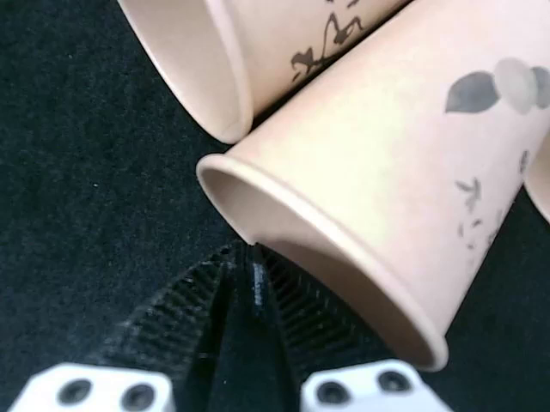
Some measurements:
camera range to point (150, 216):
14 cm.
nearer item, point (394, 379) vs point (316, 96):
Point (394, 379).
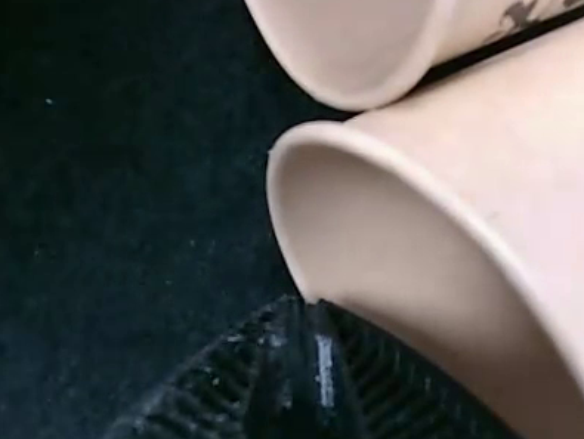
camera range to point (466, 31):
9 cm.
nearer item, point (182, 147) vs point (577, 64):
Point (577, 64).
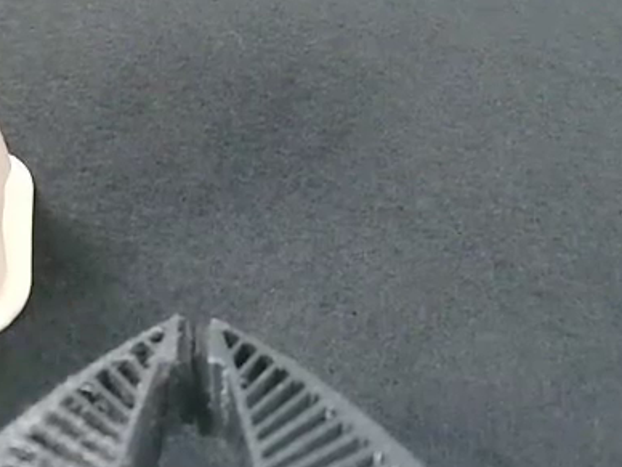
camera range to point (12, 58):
27 cm.
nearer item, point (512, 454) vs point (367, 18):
Point (512, 454).
